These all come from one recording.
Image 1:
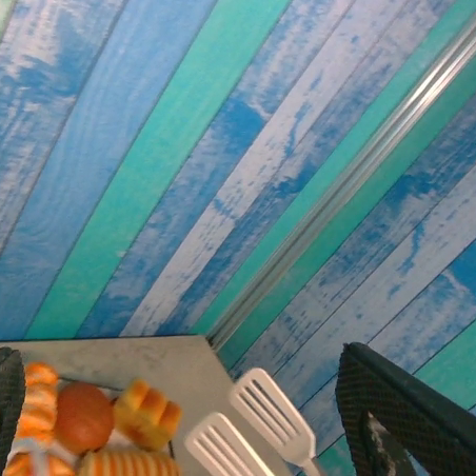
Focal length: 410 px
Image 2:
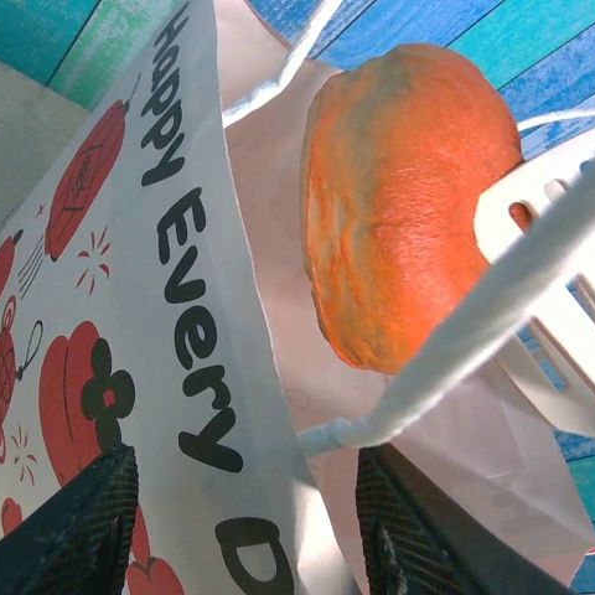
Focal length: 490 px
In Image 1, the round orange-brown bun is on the left.
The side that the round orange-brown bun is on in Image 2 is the right.
